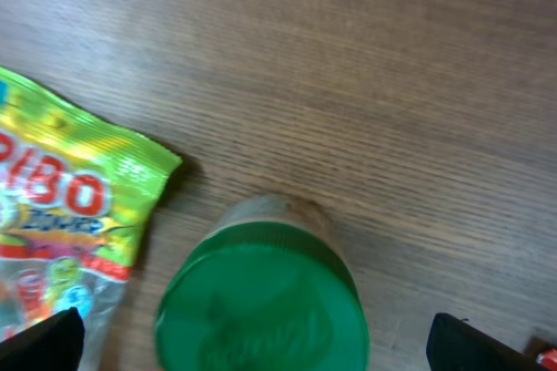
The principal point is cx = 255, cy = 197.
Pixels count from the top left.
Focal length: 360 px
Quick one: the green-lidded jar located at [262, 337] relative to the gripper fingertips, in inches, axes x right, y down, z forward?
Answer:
[0.1, 0.3, 0.5]
